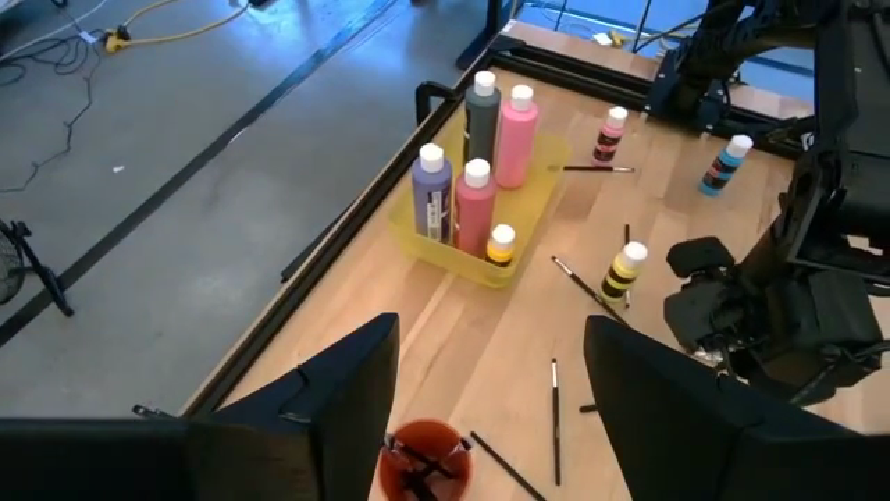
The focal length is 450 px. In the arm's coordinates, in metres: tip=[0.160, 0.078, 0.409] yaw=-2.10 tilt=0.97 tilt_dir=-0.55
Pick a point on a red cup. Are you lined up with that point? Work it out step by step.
Red cup: at (427, 436)
Where the gripper would land if lowered straight down: below the image
Gap right in the image ≈ -0.022 m
Gap up in the image ≈ 0.057 m
Image right, in the arm's axes = (cos(yaw), sin(yaw)) = (cos(-2.10), sin(-2.10)) = (-0.505, -0.863)
Image up, in the arm's axes = (-sin(yaw), cos(yaw)) = (0.863, -0.505)
Move = gap right × image right + gap up × image up = -0.022 × (-0.505, -0.863) + 0.057 × (0.863, -0.505) = (0.060, -0.010) m
Goal = tip + move = (0.160, 0.078) + (0.060, -0.010) = (0.220, 0.068) m
Distance to move = √(0.060² + (-0.010)²) = 0.061 m
Lined up (within 0.02 m)? 0.061 ≥ 0.02, so no
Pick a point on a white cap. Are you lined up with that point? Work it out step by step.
White cap: at (477, 169)
Where the gripper would land if lowered straight down: below the image
Gap right in the image ≈ 0.027 m
Gap up in the image ≈ 0.325 m
Image right, in the arm's axes = (cos(yaw), sin(yaw)) = (cos(-2.10), sin(-2.10)) = (-0.505, -0.863)
Image up, in the arm's axes = (-sin(yaw), cos(yaw)) = (0.863, -0.505)
Move = gap right × image right + gap up × image up = 0.027 × (-0.505, -0.863) + 0.325 × (0.863, -0.505) = (0.267, -0.187) m
Goal = tip + move = (0.160, 0.078) + (0.267, -0.187) = (0.427, -0.109) m
Distance to move = √(0.267² + (-0.187)²) = 0.326 m
Lined up (within 0.02 m)? 0.326 ≥ 0.02, so no
